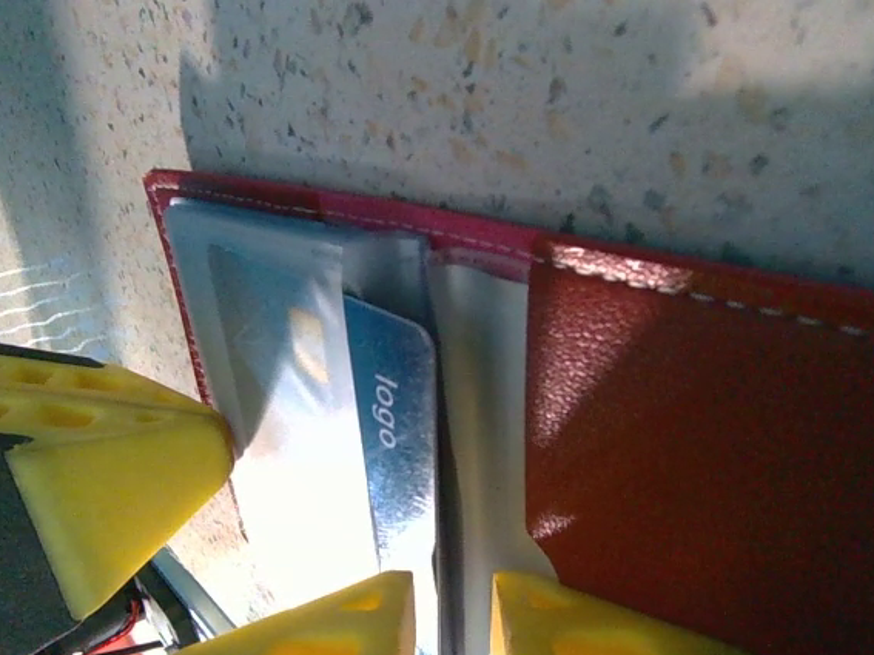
Q: In this image, would the blue credit card at <395, 366> be right or left of the wallet at <685, 438>?
(A) left
(B) right
A: A
Q: Considering only up and down in the image, which one takes the gripper toward the wallet at <685, 438>?
(A) up
(B) down
A: A
